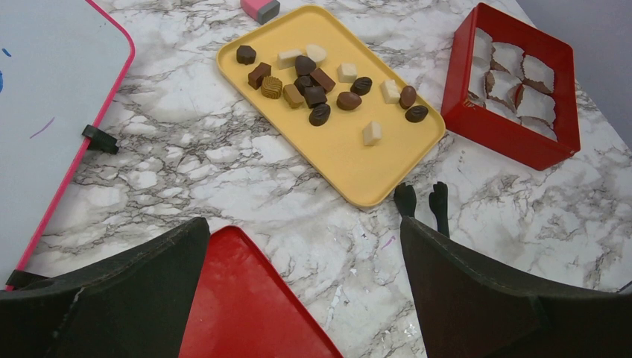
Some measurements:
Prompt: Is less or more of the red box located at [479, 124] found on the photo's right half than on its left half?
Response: more

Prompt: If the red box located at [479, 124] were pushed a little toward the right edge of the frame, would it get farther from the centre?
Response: yes

